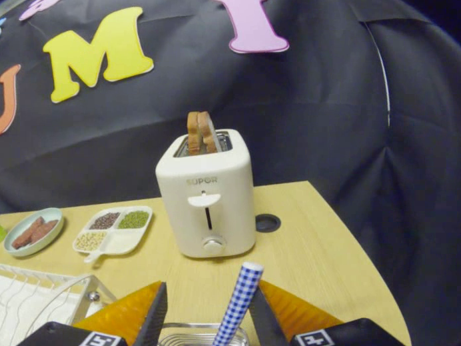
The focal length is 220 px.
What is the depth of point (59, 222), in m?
0.432
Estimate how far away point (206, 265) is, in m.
0.306
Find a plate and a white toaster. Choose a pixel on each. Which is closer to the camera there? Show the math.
Plate: at (51, 214), depth ≈ 49.5 cm
White toaster: at (205, 183), depth ≈ 23.7 cm
Comparison: 23.7 < 49.5
Answer: white toaster
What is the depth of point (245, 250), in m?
0.299
